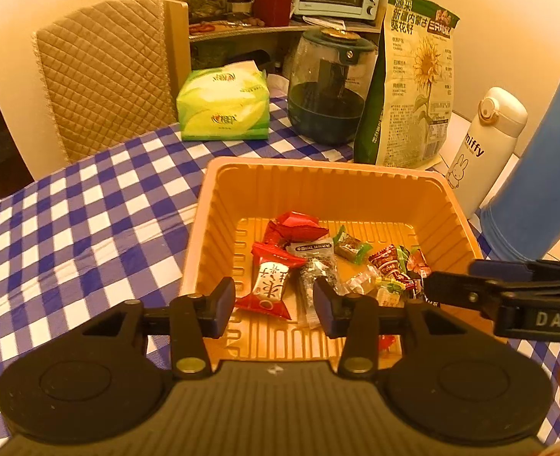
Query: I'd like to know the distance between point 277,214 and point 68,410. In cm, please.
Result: Best guess: 28.8 centimetres.
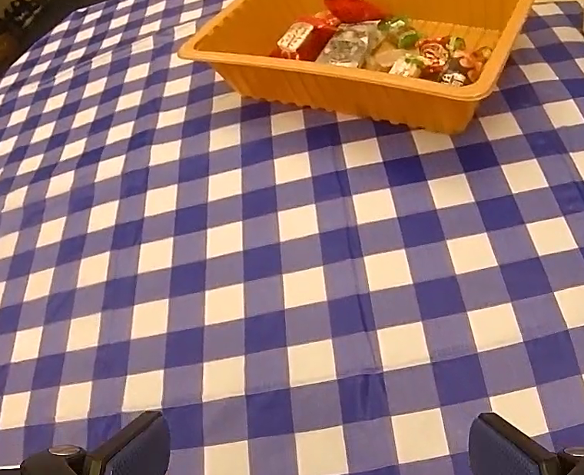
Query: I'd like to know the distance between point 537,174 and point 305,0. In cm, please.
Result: Best guess: 32.8 centimetres.
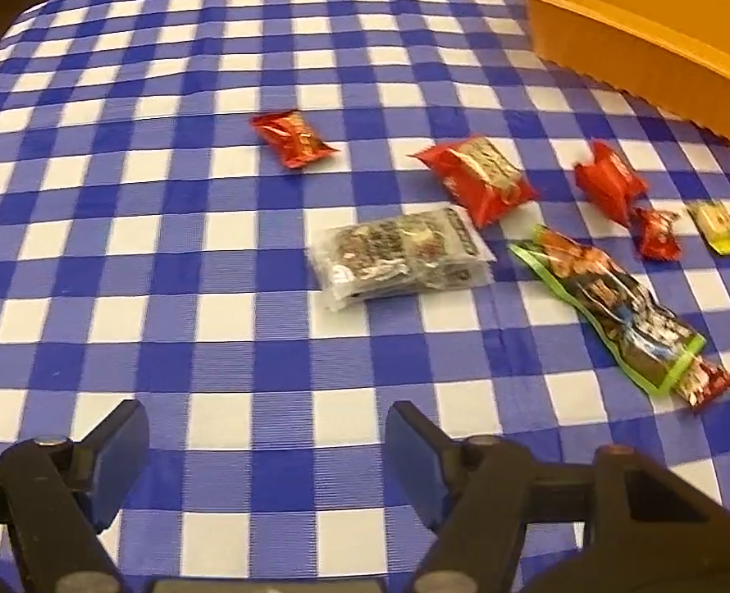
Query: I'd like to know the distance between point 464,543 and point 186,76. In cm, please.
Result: Best guess: 40.5 centimetres.
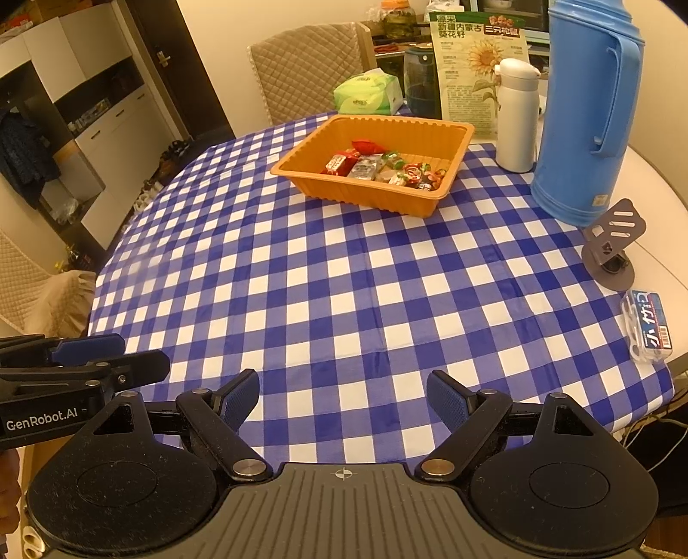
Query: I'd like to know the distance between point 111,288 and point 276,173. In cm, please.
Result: Best guess: 38.8 centimetres.
